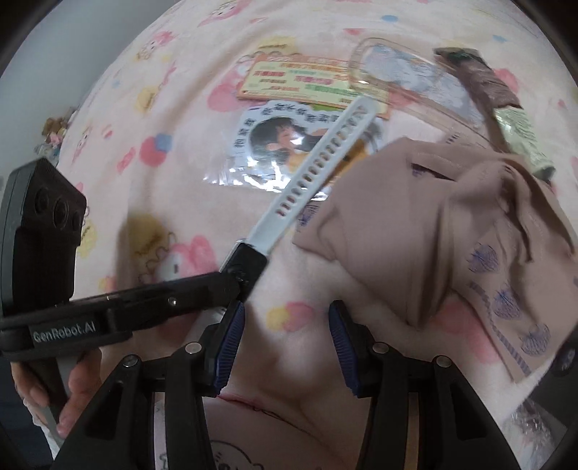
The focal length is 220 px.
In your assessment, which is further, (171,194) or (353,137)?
(171,194)

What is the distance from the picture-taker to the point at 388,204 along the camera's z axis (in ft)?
0.292

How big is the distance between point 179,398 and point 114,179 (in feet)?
0.634

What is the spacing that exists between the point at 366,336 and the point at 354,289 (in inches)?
0.87

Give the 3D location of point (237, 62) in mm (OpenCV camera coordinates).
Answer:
(-35, -133, 118)

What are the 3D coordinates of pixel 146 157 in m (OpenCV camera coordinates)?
(-0.106, -0.068, 0.136)

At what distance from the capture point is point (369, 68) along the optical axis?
0.093 m

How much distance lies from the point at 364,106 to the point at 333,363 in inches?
4.93

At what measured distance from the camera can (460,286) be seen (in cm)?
7.4

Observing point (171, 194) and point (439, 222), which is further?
point (171, 194)

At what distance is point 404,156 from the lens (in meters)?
0.088

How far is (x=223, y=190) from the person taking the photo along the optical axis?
4.41 inches

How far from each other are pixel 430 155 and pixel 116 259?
217 millimetres

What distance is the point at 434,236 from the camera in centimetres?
8.0

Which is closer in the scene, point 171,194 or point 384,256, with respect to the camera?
point 384,256

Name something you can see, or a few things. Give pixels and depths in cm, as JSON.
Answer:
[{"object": "watch", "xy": [253, 259], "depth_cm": 10.2}, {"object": "photo card", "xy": [275, 141], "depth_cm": 10.5}, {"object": "cloth", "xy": [434, 217], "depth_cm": 8.1}]

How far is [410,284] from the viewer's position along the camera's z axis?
81 mm

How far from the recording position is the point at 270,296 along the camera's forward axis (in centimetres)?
10.0
